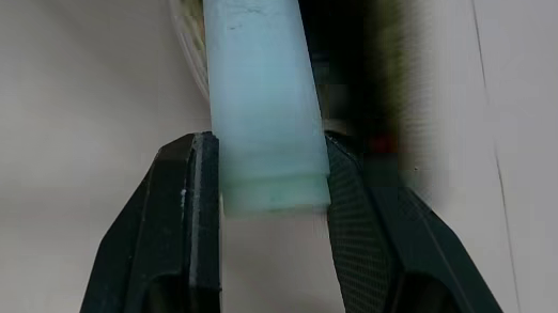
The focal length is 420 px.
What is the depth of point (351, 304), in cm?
7.6
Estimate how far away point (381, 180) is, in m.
0.071
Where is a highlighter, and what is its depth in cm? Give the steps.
Pixel: (265, 58)
Endpoints: (205, 47), (303, 32)
Size in pixels = sqrt((303 - 205)**2 + (47 - 32)**2) = 99 px
Real size ~ 2.4 cm
Depth = focal length * real size / size in pixels = 420 * 2.4 / 99 = 10.2 cm
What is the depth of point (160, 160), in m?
0.077
